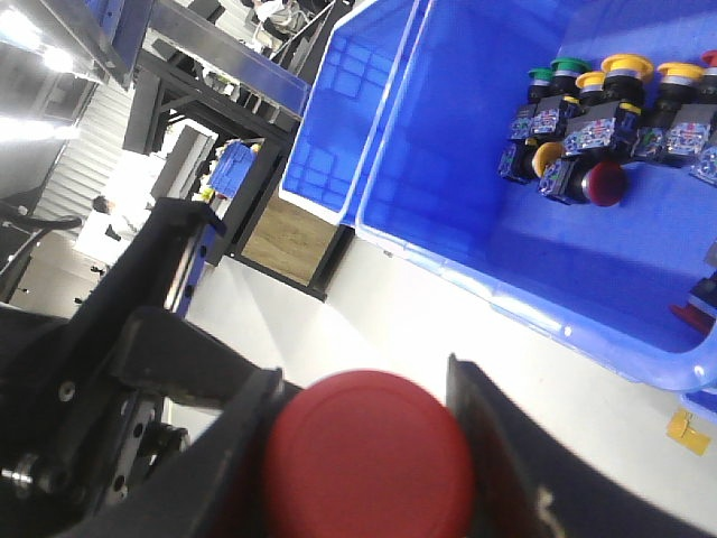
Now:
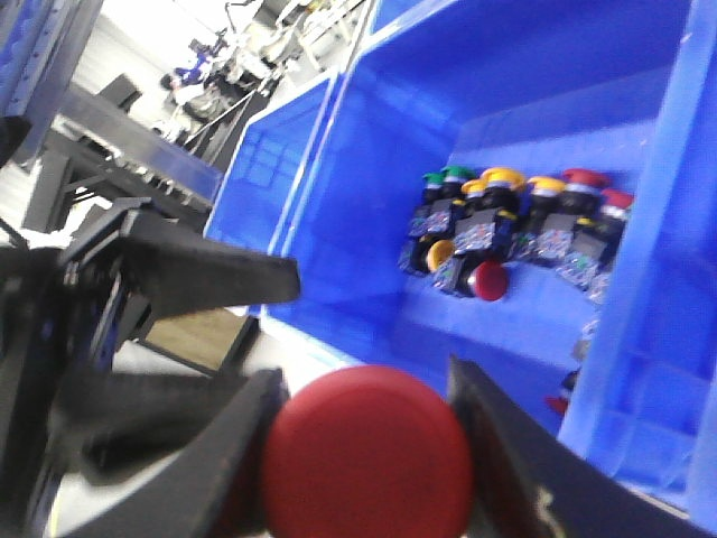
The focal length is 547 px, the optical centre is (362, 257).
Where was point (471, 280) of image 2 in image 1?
[583, 184]
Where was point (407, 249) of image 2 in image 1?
[509, 153]
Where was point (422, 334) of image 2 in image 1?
[524, 244]
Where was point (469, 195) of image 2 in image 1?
[585, 89]
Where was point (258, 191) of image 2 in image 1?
[346, 101]
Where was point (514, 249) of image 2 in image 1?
[637, 147]
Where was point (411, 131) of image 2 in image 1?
[516, 21]
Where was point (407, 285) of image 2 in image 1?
[508, 192]
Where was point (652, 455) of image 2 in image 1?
out of view
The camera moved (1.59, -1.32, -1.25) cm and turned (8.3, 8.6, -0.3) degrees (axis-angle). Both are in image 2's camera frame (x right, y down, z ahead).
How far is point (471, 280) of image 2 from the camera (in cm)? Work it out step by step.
In image 1: (583, 184)
Lens distortion: small
With the camera's turn undone = (583, 184) rotated by (-8.3, -8.6, 0.3) degrees = (491, 266)
Parallax in x = 491 - 471 = 20 px
Pixels from centre = 491 - 362 = 129 px
Depth = (focal length * move right - pixels from centre * move ahead) / parallax = (547 * 1.59 - 129 * (-1.25)) / 20 = (869.73 - (-161.25)) / 20 = 1030.98 / 20 = 51.5 cm
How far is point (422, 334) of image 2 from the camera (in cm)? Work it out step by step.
In image 1: (524, 244)
Lens distortion: small
With the camera's turn undone = (524, 244) rotated by (-8.3, -8.6, 0.3) degrees = (438, 323)
Parallax in x = 438 - 422 = 16 px
Pixels from centre = 438 - 362 = 76 px
Depth = (focal length * move right - pixels from centre * move ahead) / parallax = (547 * 1.59 - 76 * (-1.25)) / 16 = (869.73 - (-95)) / 16 = 964.73 / 16 = 60.3 cm
